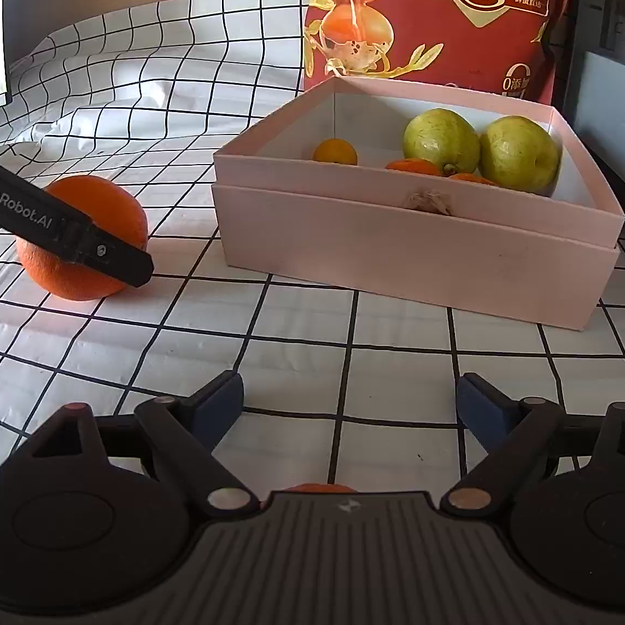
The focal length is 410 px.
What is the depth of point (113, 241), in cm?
16.0
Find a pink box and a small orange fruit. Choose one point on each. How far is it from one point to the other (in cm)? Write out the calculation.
Pink box: at (510, 253), depth: about 17.2 cm
Small orange fruit: at (334, 150), depth: about 28.4 cm
Offset in the image plane: about 11.7 cm
Depth offset = 28.4 - 17.2 = 11.2 cm
Total distance = sqrt(offset in the image plane^2 + depth offset^2) = sqrt(11.7^2 + 11.2^2) = 16.2 cm
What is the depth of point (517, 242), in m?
0.167
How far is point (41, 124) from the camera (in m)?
0.406
